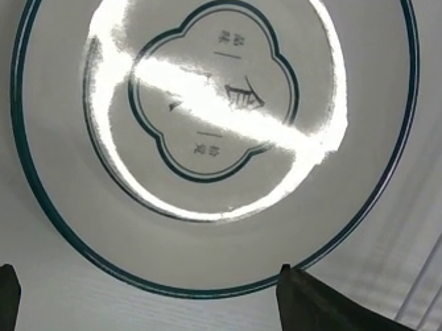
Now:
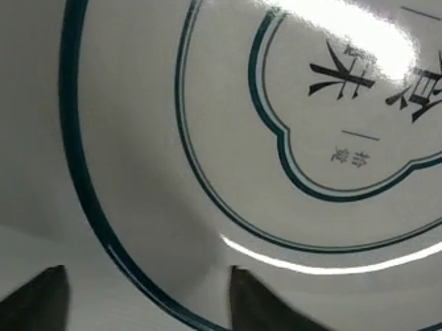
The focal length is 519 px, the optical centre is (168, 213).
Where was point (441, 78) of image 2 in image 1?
[251, 93]
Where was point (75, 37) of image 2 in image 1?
[19, 82]
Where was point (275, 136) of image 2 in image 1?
[154, 139]
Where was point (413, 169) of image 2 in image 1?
[251, 155]
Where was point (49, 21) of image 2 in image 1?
[2, 77]
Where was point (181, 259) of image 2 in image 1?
[105, 234]
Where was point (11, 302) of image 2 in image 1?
on the gripper
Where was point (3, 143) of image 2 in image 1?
out of view
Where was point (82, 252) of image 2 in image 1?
[35, 235]
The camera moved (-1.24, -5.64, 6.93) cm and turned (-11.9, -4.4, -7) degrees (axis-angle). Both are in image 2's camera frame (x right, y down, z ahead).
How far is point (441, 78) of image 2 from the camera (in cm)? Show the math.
In image 1: (251, 93)
Lens distortion: small
Corrected for the turn = (251, 93) rotated by (11.9, 4.4, 7) degrees = (323, -16)
Parallax in x = 323 − 441 = -118 px
Pixels from centre = 323 − 168 = 155 px
Depth = (focal length × move right − pixels from centre × move ahead) ÷ parallax = (519 × (-1.24) − 155 × 6.93) ÷ (-118) = (-643.56 − 1074.15) ÷ (-118) = -1717.71 ÷ (-118) = 14.6 cm
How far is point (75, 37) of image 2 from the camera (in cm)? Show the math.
In image 1: (19, 82)
Lens distortion: small
Corrected for the turn = (19, 82) rotated by (11.9, 4.4, 7) degrees = (76, -53)
Parallax in y = -53 − 37 = -90 px
Pixels from centre = -53 − 213 = -266 px
Depth = (focal length × move down − pixels from centre × move ahead) ÷ parallax = (519 × (-5.64) − (-266) × 6.93) ÷ (-90) = (-2927.16 − (-1843.38)) ÷ (-90) = -1083.78 ÷ (-90) = 12.0 cm
